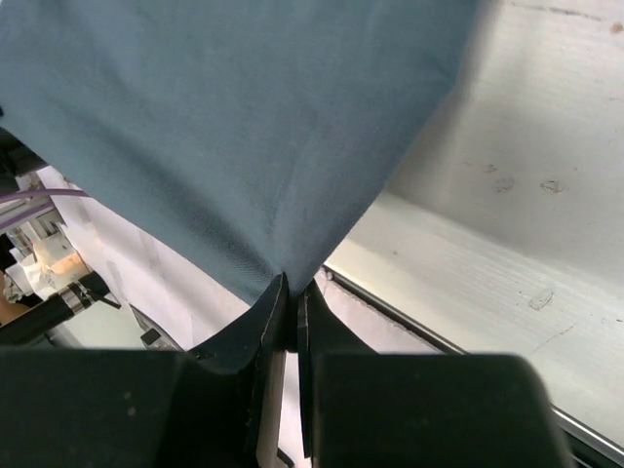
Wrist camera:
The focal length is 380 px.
camera range gap pixel column 162, row 186 over pixel column 430, row 100: 5.8 cm
depth at pixel column 336, row 44: 14.0 cm
lens-to-pixel column 195, row 278 distance: 45.6 cm
depth to pixel column 384, row 280: 21.2 cm
camera depth of pixel column 219, row 79: 17.0 cm
pixel column 105, row 19 distance from lens: 19.3 cm
Distance (pixel column 384, row 280, pixel column 336, row 44): 12.3 cm
